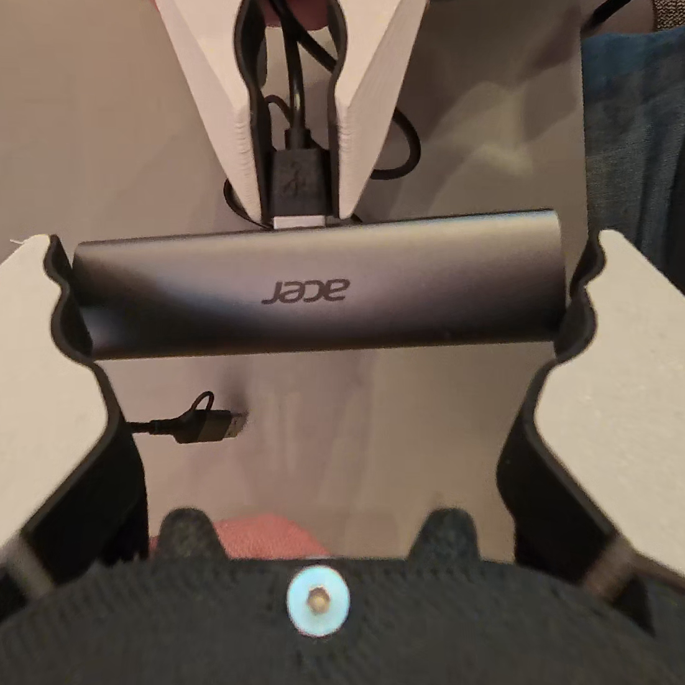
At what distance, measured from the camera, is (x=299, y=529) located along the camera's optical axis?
290mm

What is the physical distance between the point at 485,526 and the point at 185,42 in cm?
27.6

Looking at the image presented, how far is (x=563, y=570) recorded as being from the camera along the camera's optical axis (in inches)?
2.87

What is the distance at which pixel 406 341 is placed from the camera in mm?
113

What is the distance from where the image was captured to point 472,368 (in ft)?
0.935

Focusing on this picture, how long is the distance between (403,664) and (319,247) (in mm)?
76

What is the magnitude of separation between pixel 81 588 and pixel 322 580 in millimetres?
24

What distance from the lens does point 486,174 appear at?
0.272 m

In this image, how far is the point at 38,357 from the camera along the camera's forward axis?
8.1 centimetres

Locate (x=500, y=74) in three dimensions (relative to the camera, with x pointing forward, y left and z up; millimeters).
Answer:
(265, -90, 154)

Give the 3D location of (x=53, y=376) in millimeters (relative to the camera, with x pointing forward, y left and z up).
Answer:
(79, 45, -4)

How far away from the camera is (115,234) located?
266mm

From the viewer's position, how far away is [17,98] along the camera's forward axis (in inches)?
9.97

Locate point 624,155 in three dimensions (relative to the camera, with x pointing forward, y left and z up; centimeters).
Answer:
(30.3, -17.5, 11.9)

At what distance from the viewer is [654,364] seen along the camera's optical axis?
84mm
